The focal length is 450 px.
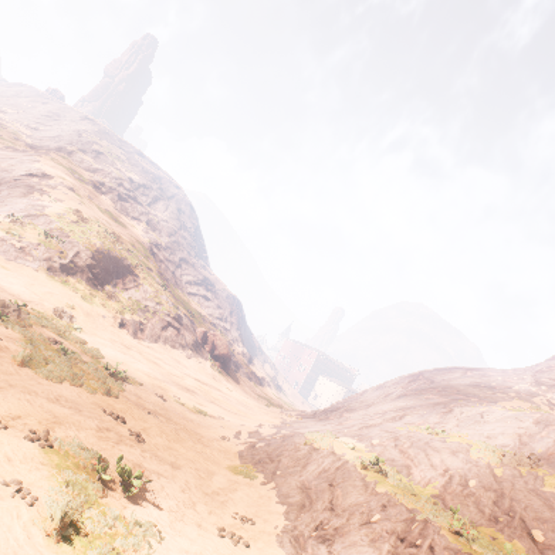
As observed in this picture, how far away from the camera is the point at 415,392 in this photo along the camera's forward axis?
3516cm

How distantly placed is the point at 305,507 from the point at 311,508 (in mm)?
157

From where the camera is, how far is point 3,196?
3718 cm

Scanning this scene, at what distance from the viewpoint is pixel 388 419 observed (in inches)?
937

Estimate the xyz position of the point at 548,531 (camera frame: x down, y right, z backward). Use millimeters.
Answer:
(6432, 6877, -12568)

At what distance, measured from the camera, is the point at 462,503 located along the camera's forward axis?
1392cm

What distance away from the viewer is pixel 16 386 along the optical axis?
11.2 meters

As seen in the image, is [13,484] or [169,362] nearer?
[13,484]

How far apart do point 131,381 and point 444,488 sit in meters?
12.6

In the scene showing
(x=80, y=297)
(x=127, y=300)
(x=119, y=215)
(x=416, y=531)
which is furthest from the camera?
(x=119, y=215)

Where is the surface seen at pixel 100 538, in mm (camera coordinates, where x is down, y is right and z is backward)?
(4109, -2838, -7400)

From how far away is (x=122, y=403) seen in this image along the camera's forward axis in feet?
51.1

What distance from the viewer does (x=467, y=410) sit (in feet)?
78.3

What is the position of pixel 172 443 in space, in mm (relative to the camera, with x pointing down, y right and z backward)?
(5183, -3364, -14615)

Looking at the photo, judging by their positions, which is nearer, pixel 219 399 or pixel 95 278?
pixel 219 399

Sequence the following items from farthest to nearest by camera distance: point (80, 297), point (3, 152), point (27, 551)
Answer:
point (3, 152) → point (80, 297) → point (27, 551)

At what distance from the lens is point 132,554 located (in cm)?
754

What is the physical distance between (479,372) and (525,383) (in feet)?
14.8

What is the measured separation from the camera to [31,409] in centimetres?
1053

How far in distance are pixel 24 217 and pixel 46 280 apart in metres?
8.77

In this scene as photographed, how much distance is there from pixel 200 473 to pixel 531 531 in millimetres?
8779

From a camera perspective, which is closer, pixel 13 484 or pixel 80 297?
pixel 13 484

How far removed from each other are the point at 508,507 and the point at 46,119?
261ft
